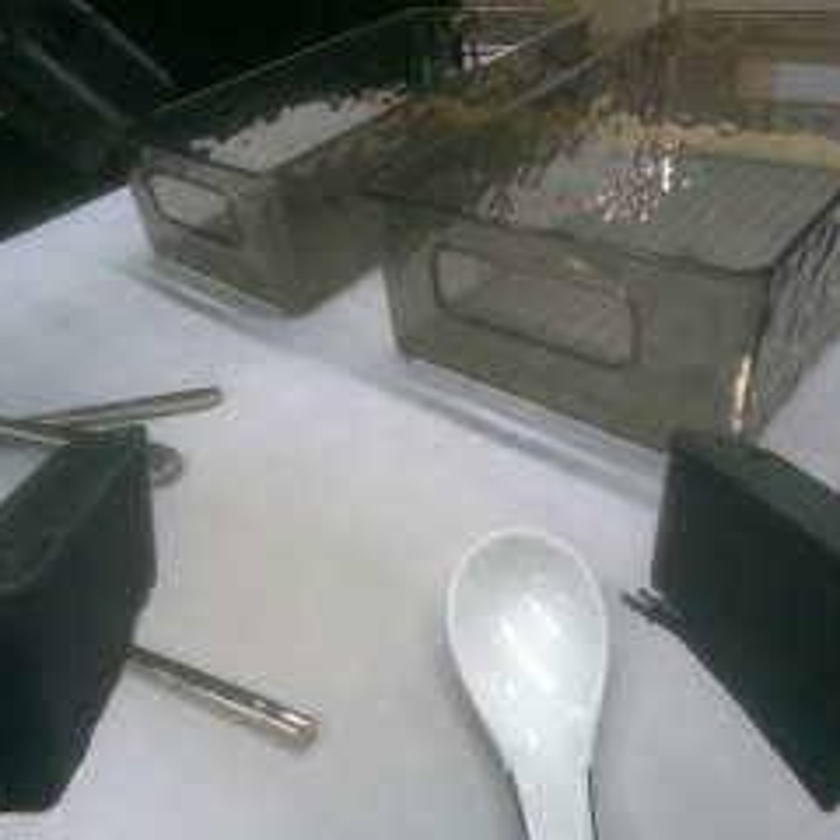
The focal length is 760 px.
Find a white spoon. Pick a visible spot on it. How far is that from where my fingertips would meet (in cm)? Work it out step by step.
Where the fingertips would meet: at (395, 465), depth ≈ 11.2 cm
White spoon: at (530, 638), depth ≈ 21.4 cm
Forward = object depth − fingertip depth = 21.4 − 11.2 = 10.2 cm
Right of the fingertips ≈ 4.6 cm
Down from the fingertips ≈ 5.5 cm
Distance = √(forward² + right² + down²) = √(10.2² + 4.6² + 5.5²) = 12.5 cm
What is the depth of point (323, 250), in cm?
37.5
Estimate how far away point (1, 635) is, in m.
0.065
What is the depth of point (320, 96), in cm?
52.0
